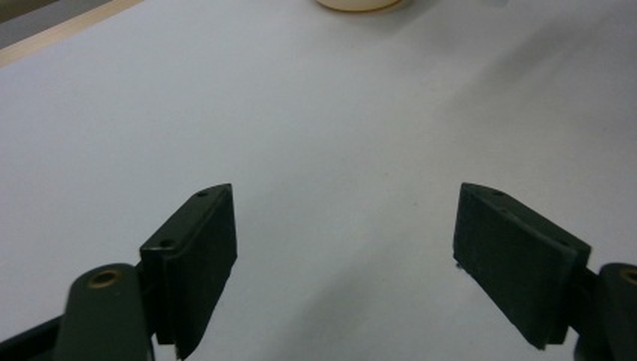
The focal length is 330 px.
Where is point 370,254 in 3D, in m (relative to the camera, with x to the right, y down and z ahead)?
(0.026, 0.036, 0.156)

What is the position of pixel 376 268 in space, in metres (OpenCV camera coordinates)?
(0.028, 0.041, 0.152)

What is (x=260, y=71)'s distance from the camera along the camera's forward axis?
255 millimetres

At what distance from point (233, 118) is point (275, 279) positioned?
4.75 inches

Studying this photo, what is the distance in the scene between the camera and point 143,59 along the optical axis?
0.284 meters

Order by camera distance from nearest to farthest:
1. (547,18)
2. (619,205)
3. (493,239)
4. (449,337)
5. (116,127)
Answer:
(493,239) < (449,337) < (619,205) < (116,127) < (547,18)

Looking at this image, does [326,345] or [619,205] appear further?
[619,205]

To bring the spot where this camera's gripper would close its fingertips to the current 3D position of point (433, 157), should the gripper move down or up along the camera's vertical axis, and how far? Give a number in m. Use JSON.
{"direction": "up", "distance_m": 0.020}

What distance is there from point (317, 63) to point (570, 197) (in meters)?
0.185

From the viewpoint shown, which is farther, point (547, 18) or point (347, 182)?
point (547, 18)

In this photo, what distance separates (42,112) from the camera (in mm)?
252

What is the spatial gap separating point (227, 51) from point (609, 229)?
28.1cm

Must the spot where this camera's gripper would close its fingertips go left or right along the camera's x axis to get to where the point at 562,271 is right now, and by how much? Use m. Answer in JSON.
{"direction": "right", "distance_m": 0.039}

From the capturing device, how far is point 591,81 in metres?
0.212

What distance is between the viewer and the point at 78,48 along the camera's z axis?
12.10 inches

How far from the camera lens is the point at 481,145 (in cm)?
18.9

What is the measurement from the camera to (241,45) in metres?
0.281

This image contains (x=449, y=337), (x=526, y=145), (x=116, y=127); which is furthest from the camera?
(x=116, y=127)

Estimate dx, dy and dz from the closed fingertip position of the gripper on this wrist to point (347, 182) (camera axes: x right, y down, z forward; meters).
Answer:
(0.007, -0.005, 0.070)

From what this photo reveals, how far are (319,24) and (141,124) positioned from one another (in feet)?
0.559

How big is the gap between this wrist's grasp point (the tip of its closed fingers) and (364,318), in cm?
6.0

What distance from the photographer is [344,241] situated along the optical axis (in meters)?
0.162

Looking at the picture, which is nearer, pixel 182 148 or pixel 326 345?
pixel 326 345

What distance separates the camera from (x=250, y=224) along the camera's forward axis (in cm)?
17.2

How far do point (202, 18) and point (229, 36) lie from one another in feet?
0.171

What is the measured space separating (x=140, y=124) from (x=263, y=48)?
0.116 meters

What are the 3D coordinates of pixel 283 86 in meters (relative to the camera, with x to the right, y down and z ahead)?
(-0.025, -0.069, 0.241)
